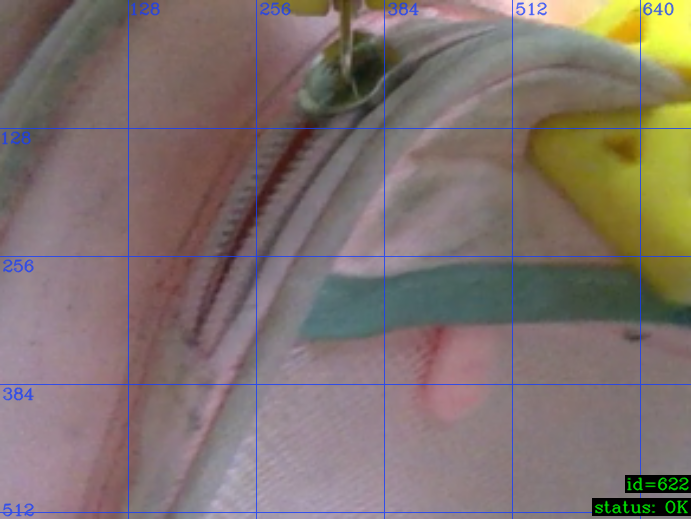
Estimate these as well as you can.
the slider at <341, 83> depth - 3.8 inches
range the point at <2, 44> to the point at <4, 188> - 0.8 inches
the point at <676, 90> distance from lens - 4.0 inches
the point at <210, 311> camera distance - 4.1 inches
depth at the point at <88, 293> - 4.4 inches
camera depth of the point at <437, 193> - 4.0 inches
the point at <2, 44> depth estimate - 4.2 inches
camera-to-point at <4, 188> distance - 4.1 inches
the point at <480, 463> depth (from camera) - 5.5 inches
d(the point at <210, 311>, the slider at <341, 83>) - 1.4 inches
